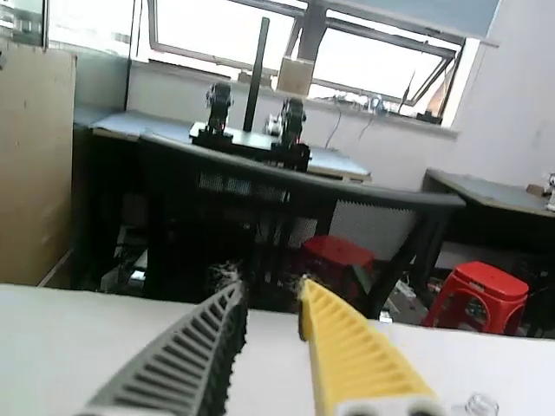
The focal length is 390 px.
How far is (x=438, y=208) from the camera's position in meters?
0.579

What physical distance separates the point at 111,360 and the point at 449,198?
482 mm

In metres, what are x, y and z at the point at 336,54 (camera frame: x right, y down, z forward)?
(0.333, -0.891, 2.262)

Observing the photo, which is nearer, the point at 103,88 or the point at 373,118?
the point at 103,88

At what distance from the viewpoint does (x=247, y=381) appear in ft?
1.298

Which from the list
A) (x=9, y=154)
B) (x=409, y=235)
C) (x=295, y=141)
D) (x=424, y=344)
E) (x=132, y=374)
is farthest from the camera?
(x=295, y=141)

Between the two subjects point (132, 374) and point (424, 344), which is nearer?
point (132, 374)

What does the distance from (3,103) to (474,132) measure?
233.0 cm

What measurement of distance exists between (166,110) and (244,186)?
1.721 m

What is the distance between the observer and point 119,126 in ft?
5.449

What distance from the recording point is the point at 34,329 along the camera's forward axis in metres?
0.403

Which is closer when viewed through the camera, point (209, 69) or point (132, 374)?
point (132, 374)

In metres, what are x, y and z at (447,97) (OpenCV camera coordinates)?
(1.024, -0.673, 2.381)

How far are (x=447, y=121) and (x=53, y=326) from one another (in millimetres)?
2407

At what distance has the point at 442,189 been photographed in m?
2.397

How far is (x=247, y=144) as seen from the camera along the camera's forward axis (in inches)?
47.78

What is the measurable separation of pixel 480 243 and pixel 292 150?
5.589 ft

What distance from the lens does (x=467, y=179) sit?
232.4cm

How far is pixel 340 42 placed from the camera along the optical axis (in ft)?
7.336

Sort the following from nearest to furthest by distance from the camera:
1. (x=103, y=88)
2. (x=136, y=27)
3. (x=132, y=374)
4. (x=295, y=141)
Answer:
1. (x=132, y=374)
2. (x=295, y=141)
3. (x=103, y=88)
4. (x=136, y=27)

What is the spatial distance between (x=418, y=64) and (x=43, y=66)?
1.967 m

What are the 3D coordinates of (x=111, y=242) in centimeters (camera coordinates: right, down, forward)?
(-85.1, 17.2, 198.3)

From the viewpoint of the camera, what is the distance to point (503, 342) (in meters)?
0.563
